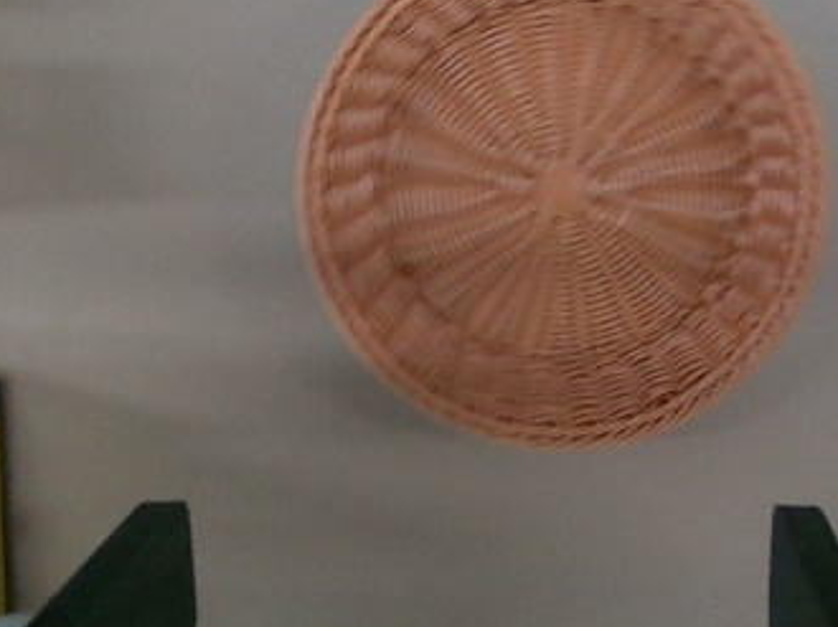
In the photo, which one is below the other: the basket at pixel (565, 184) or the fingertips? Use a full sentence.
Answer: In the photo, the fingertips are below the basket at pixel (565, 184).
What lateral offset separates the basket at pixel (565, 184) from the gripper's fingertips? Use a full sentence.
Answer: The lateral move that lines the hand up with the basket at pixel (565, 184) is 16 mm to the right.
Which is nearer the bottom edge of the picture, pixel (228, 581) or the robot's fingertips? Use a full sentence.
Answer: Pixel (228, 581) is nearer the bottom of the picture than the robot's fingertips.
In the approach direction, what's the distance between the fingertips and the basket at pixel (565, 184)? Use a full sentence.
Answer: The fingertips would come level with the basket at pixel (565, 184) after a forward move of 430 mm.
